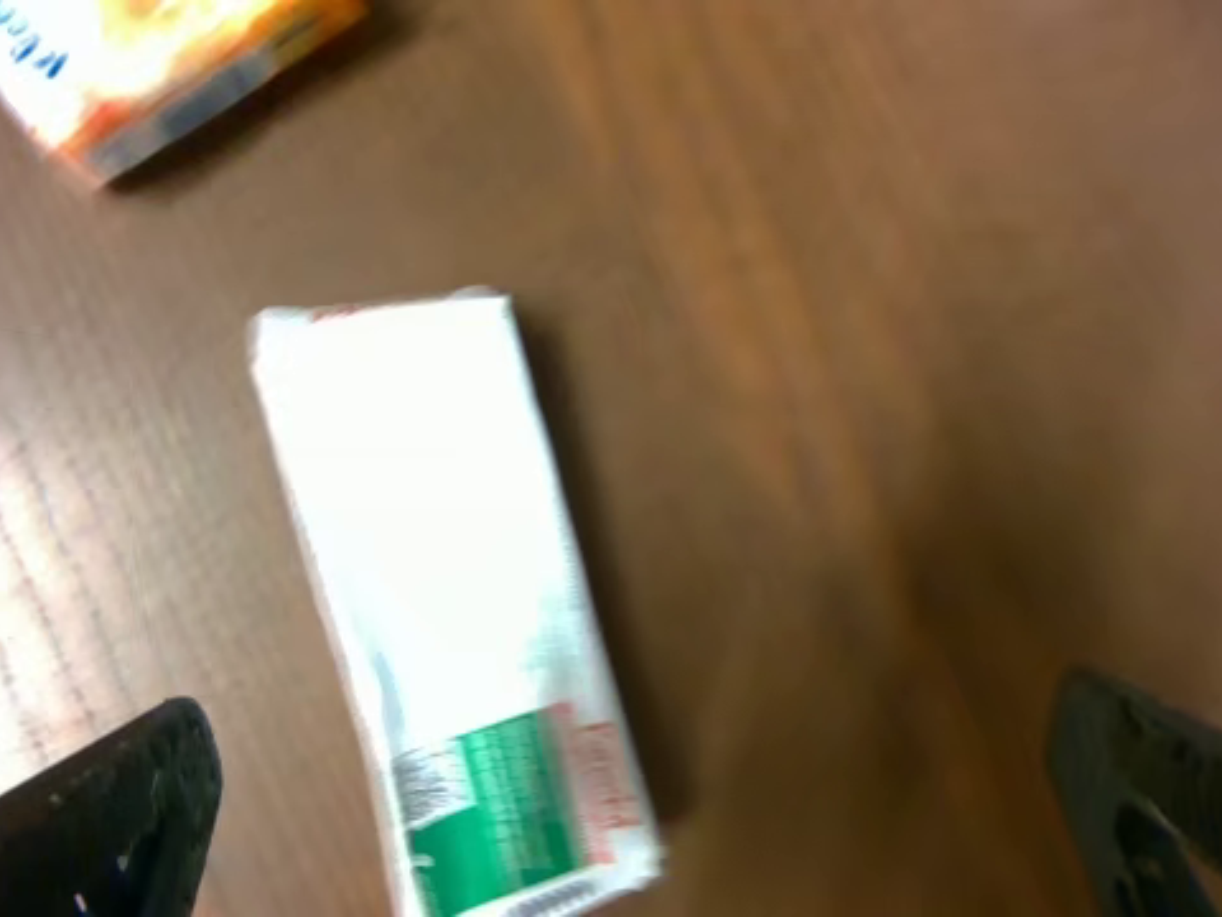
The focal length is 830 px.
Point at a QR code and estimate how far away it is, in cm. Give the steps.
Location: (428, 773)
Opposite edges: (423, 748), (440, 815)
Size in the image = √((440 − 423)² + (815 − 748)²) = 69 px
Actual size ≈ 1.3 cm
Distance from the camera = focal length × actual size / size in the image = 830 × 1.3 / 69 = 15.6 cm
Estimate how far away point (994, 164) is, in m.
0.23
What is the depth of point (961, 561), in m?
0.21
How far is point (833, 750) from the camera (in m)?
0.20
